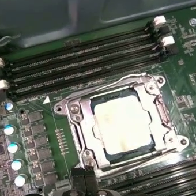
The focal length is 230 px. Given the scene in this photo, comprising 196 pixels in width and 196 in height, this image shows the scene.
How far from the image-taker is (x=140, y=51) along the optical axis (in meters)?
0.214

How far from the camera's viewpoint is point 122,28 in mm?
219

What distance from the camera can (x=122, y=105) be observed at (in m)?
0.197

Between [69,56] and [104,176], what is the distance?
108 mm

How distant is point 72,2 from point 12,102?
97 mm

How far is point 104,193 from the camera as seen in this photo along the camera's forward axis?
11.9cm

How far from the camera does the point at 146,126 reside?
198 millimetres

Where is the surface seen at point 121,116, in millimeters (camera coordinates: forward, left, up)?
(196, -19, -15)

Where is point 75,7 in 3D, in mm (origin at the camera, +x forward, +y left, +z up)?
(174, 18, 70)

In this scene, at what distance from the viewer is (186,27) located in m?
0.229

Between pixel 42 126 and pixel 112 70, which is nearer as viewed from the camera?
pixel 42 126

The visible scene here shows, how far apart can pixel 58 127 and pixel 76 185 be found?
7.1cm

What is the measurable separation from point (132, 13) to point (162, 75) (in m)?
0.064

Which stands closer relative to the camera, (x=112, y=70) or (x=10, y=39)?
(x=10, y=39)

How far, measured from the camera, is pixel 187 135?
20.8 cm

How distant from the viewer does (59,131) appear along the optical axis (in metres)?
0.194

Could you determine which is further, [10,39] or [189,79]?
[189,79]
